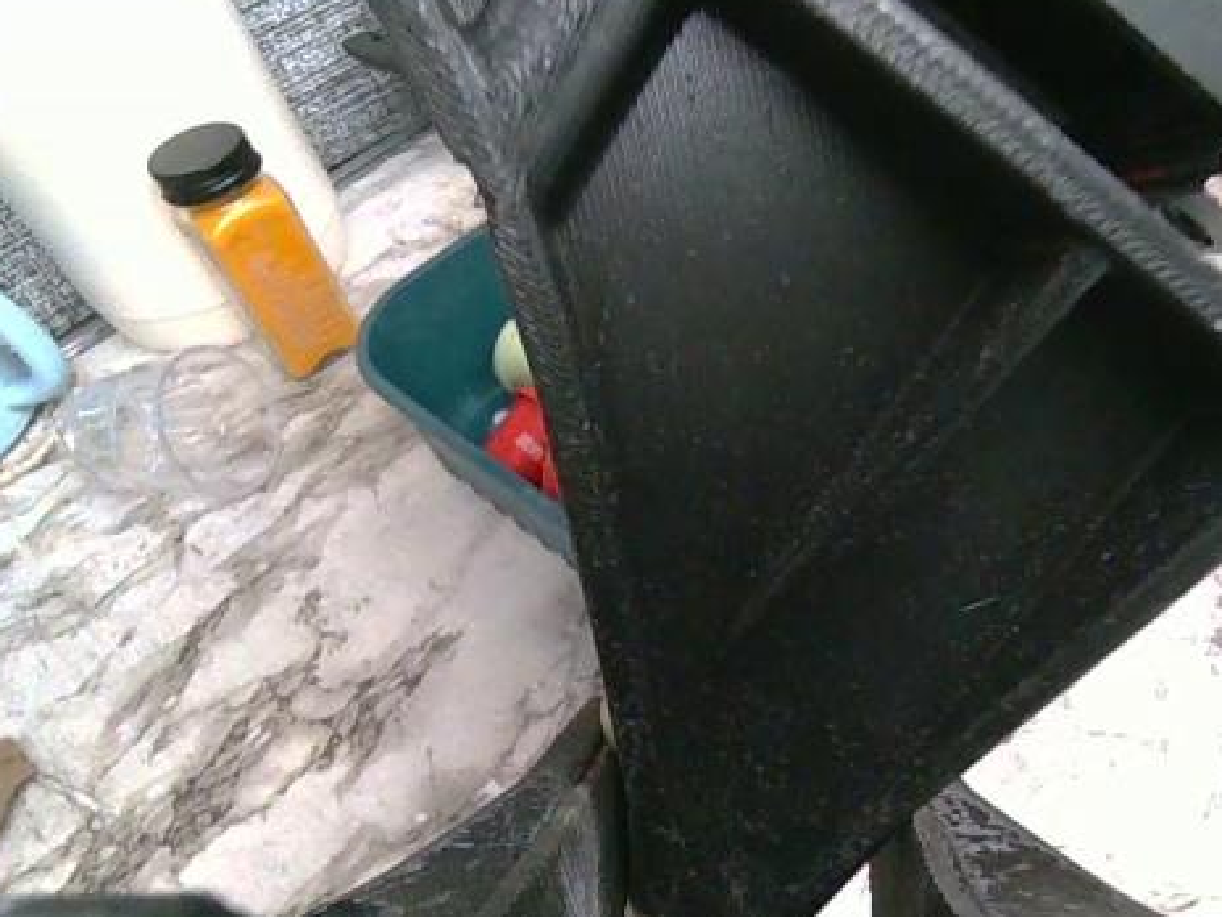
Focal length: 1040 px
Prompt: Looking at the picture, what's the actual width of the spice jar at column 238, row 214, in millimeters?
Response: around 41 mm

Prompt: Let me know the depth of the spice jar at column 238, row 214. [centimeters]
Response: around 43.3 cm

